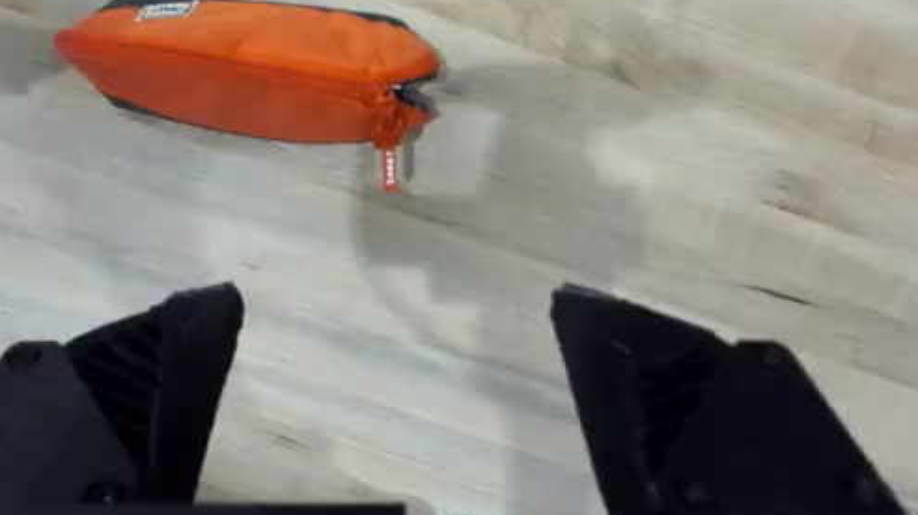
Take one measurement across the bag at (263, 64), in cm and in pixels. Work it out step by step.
Physical size ≈ 21.7 cm
Endpoints: (95, 11), (433, 118)
Size in the image = √((433 - 95)² + (118 - 11)²) = 355 px
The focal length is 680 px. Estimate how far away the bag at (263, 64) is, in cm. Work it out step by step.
Distance from the camera = focal length · physical size / size in the image = 680 · 21.7 / 355 = 41.6 cm
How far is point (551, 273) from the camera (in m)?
0.499
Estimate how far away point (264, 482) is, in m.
0.542
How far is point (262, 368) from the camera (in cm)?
52.3
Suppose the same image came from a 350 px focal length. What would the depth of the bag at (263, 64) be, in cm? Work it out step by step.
Distance from the camera = focal length · physical size / size in the image = 350 · 21.7 / 355 = 21.4 cm
